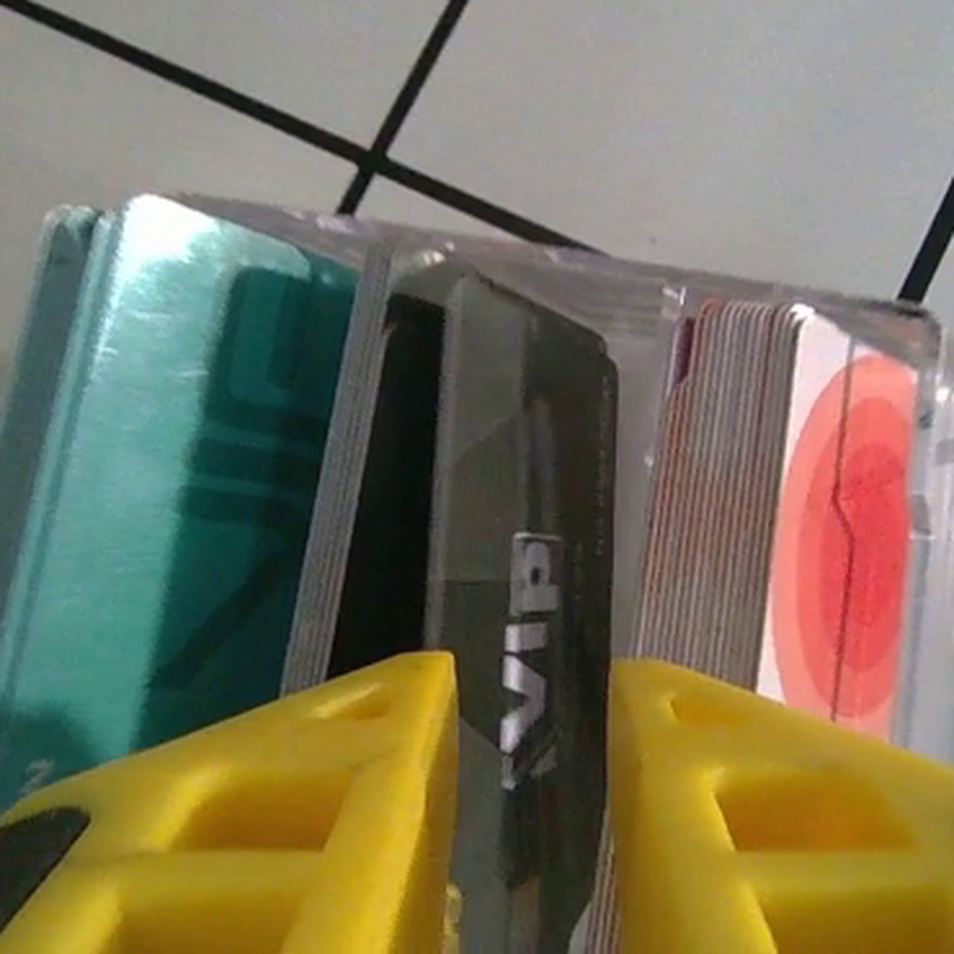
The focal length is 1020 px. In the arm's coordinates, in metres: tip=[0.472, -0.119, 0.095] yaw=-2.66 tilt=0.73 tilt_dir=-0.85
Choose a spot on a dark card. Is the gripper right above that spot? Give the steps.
Dark card: pixel (516, 465)
Spot straight below the gripper: (577, 687)
Gap right in the image: about -0.007 m
Gap up in the image: about 0.026 m
Image right, in the arm's axes = (cos(yaw), sin(yaw)) = (cos(-2.66), sin(-2.66)) = (-0.886, -0.463)
Image up, in the arm's axes = (-sin(yaw), cos(yaw)) = (0.463, -0.886)
Move = gap right * image right + gap up * image up = -0.007 * (-0.886, -0.463) + 0.026 * (0.463, -0.886) = (0.018, -0.020) m
Goal = tip + move = (0.472, -0.119) + (0.018, -0.020) = (0.490, -0.139) m
Length of the move = sqrt(0.018^2 + (-0.020)^2) = 0.027 m
Lined up (within 0.02 m)? 0.027 >= 0.02, so no
